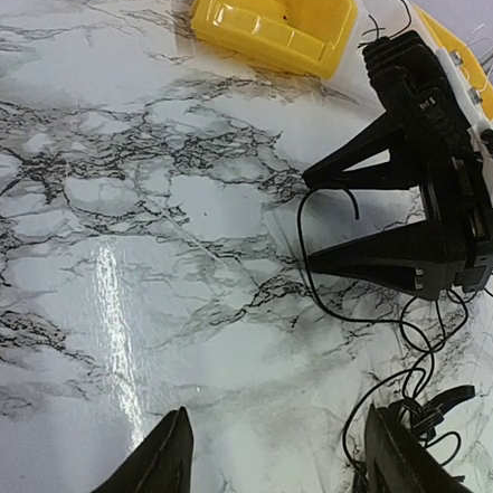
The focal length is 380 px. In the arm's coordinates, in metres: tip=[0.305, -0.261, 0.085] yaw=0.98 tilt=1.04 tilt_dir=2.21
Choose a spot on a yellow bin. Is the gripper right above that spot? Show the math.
Yellow bin: pixel (284, 11)
Where the gripper would land: (193, 426)
Error right in the image ≈ 0.052 m
Error up in the image ≈ 0.385 m
Image right, in the arm's axes = (cos(yaw), sin(yaw)) = (cos(0.98), sin(0.98)) = (0.557, 0.830)
Image up, in the arm's axes = (-sin(yaw), cos(yaw)) = (-0.830, 0.557)
Move = error right × image right + error up × image up = 0.052 × (0.557, 0.830) + 0.385 × (-0.830, 0.557) = (-0.291, 0.258) m
Goal = tip + move = (0.305, -0.261) + (-0.291, 0.258) = (0.014, -0.003) m
Length of the move = √((-0.291)² + 0.258²) = 0.389 m
Lined up (within 0.02 m)? 0.389 ≥ 0.02, so no
